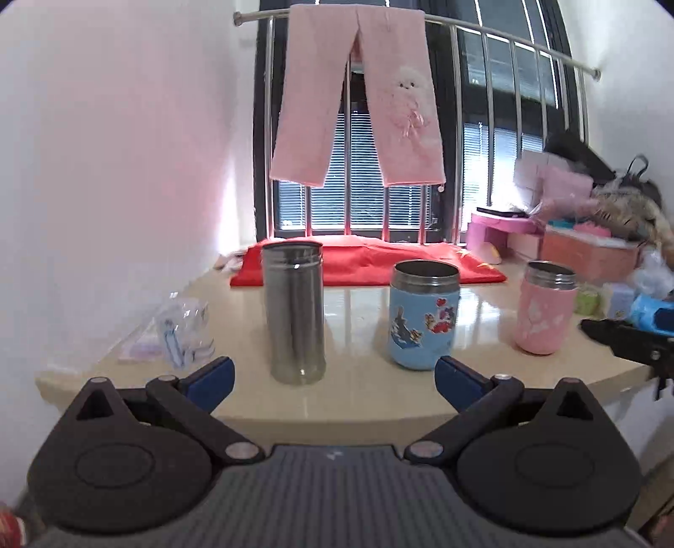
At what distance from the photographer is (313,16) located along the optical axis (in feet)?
2.545

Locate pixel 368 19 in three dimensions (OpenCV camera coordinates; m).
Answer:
(0.108, -0.885, 0.785)

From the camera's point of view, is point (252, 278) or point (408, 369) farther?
point (252, 278)

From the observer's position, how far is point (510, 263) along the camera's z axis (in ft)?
2.876

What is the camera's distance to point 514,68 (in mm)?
866

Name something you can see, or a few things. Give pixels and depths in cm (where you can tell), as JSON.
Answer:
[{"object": "red cloth", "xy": [367, 264], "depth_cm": 79.5}, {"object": "blue cartoon cup", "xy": [422, 315], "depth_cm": 32.5}, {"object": "clear plastic bottle", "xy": [185, 333]}, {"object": "beige table", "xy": [362, 405], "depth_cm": 30.2}, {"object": "pink cup", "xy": [546, 312], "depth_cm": 34.0}, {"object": "tall bare steel cup", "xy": [294, 312], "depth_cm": 31.6}]

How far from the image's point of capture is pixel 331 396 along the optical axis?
31.9 centimetres

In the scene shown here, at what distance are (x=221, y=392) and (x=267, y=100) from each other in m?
1.062

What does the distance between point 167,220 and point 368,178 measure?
0.701 meters

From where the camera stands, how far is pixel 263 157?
1023mm

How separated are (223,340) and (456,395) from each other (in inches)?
15.26

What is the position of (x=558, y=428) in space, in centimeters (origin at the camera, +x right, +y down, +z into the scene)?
(5.4, 3.6, 5.6)

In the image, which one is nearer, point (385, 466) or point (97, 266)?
point (385, 466)

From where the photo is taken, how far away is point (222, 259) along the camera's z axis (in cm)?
88.2

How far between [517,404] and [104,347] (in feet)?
1.604

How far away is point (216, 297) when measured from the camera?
61.6cm

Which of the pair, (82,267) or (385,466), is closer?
(385,466)

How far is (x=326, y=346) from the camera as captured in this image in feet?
1.390
